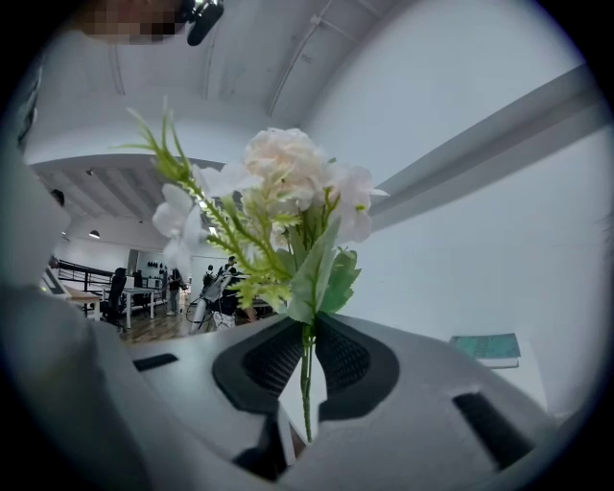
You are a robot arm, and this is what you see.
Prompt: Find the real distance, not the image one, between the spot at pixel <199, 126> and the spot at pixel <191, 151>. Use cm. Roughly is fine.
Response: ~41 centimetres

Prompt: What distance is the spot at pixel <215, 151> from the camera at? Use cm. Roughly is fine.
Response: ~114 centimetres

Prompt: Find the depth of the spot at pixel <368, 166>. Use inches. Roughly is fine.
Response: ~27 inches

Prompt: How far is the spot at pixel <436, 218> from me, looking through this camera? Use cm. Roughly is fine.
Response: ~51 centimetres

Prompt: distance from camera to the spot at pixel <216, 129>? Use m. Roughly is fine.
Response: ~1.18 metres

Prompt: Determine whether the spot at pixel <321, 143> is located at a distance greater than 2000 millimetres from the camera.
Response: no

